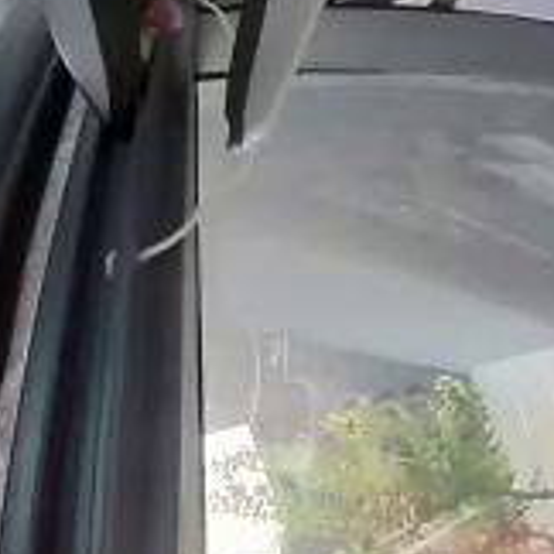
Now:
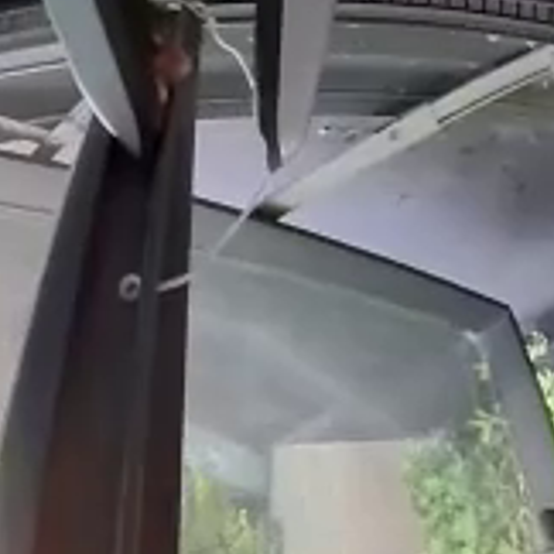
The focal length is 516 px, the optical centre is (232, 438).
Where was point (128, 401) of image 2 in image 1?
moved
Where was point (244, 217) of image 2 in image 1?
out of view
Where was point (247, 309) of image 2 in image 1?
out of view
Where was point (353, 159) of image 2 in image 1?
out of view
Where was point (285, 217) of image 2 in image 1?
out of view
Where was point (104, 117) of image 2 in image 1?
moved
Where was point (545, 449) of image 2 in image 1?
out of view
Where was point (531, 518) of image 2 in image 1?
out of view
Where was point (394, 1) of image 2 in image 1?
out of view
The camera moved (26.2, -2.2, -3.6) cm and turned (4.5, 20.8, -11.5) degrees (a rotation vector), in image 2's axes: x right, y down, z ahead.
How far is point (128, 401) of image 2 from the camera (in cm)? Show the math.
Match in image 1: it moved, so can't triangulate
Estimated depth ≈ 13.6 cm
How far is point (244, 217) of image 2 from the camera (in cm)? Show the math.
Match in image 1: out of view, so can't triangulate
Estimated depth ≈ 48.5 cm
